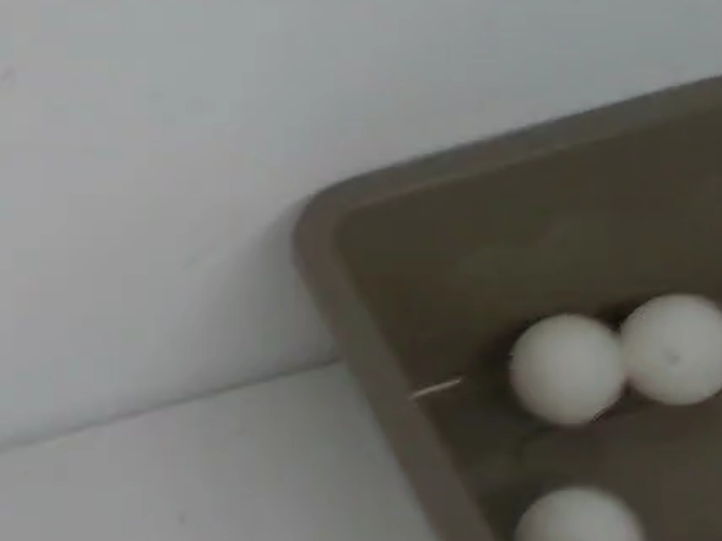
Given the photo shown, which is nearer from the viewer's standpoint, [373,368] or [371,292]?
[373,368]

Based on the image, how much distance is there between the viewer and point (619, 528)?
0.490 m

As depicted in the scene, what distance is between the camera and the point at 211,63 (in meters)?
0.480

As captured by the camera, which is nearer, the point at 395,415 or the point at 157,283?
the point at 395,415

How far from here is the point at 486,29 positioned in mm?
516

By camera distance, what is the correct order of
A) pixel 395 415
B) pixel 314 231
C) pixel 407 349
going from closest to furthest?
pixel 395 415
pixel 314 231
pixel 407 349

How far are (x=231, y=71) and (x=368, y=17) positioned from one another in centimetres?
4.7

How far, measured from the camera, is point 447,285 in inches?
21.73

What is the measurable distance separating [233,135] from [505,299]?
0.125 meters

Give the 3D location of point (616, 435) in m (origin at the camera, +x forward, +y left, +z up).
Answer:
(0.562, -0.091, -0.060)

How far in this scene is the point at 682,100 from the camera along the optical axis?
0.555 meters

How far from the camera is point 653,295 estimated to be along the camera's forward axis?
594mm

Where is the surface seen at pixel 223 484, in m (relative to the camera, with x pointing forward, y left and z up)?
(0.549, 0.049, -0.078)

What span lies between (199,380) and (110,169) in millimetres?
115

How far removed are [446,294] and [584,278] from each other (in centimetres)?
5.5

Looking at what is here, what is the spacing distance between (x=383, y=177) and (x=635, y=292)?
0.121 meters

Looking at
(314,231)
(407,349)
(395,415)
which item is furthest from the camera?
(407,349)

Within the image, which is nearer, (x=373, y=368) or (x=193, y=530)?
(x=373, y=368)

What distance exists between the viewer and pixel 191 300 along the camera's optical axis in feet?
1.799

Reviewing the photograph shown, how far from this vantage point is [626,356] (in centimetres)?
55.7

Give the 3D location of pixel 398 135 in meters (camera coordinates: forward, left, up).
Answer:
(0.533, -0.013, 0.046)

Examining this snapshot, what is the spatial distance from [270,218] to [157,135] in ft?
0.200

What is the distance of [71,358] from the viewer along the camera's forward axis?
1.788 ft
